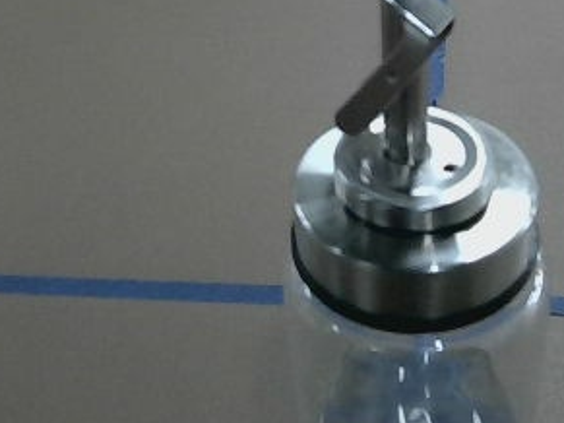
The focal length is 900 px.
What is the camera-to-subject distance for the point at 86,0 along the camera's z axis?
0.566m

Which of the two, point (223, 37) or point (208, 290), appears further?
point (223, 37)

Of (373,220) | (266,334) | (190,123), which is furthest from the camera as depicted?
(190,123)

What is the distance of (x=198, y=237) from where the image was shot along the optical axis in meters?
0.411

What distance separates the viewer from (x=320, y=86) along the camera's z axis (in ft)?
1.586

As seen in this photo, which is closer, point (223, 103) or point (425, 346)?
point (425, 346)

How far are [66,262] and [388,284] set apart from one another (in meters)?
0.261

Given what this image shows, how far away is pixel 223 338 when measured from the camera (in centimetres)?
36.9

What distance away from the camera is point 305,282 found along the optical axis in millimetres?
185

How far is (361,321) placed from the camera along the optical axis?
178 millimetres

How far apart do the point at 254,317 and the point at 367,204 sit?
209mm

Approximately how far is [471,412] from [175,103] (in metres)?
0.322

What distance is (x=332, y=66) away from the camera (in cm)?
49.4

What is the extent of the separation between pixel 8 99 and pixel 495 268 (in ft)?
1.248

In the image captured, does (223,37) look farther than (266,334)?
Yes

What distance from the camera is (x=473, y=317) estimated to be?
0.174 meters

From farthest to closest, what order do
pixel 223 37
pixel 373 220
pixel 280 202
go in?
pixel 223 37 > pixel 280 202 > pixel 373 220

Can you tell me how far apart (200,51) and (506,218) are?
1.194 ft

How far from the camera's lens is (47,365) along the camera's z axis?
36.8 centimetres

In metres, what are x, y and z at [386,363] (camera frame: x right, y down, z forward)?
(0.021, 0.031, 0.184)

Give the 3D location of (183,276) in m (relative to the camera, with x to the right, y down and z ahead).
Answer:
(-0.042, 0.027, 0.394)

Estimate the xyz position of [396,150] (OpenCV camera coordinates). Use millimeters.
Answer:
(22, -12, 175)

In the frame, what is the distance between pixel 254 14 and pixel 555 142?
205mm
